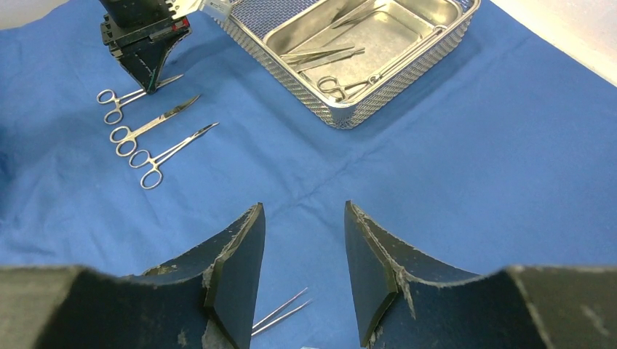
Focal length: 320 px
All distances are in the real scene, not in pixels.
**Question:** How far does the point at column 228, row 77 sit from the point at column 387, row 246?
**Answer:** 42.2 cm.

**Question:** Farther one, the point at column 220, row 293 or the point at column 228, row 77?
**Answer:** The point at column 228, row 77.

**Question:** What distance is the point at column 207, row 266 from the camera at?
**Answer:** 7.5 cm.

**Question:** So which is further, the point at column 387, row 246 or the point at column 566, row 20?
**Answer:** The point at column 566, row 20.

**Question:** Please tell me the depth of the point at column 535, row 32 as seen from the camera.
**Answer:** 45.4 cm.

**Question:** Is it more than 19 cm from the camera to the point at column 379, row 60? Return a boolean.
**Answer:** True

